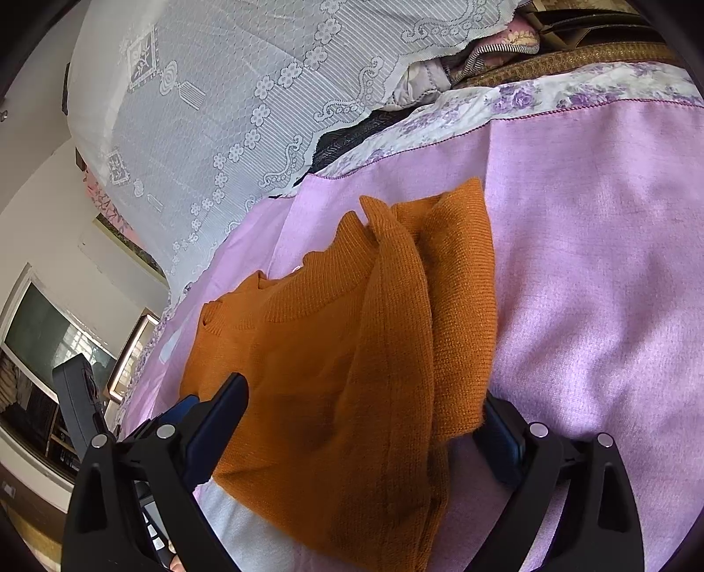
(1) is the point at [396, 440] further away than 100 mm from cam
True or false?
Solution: false
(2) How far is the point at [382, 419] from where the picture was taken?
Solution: about 89 mm
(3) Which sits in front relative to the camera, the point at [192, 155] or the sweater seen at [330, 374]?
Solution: the sweater seen at [330, 374]
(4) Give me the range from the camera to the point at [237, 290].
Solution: about 303 mm
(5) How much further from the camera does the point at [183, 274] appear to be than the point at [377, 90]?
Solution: about 524 mm
